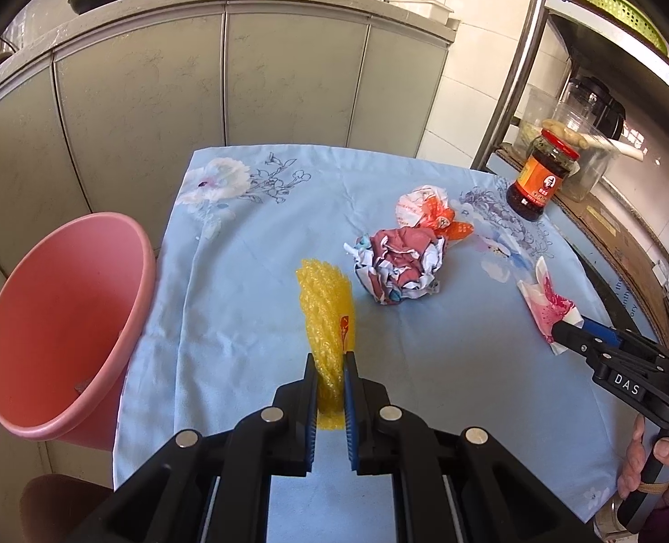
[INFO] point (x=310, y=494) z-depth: 10.9 cm.
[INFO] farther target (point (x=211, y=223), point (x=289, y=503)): Point (x=211, y=223).
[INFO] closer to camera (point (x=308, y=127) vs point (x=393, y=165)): Point (x=393, y=165).
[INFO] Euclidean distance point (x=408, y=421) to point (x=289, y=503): 9.2 cm.
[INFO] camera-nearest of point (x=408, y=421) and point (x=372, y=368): Point (x=408, y=421).
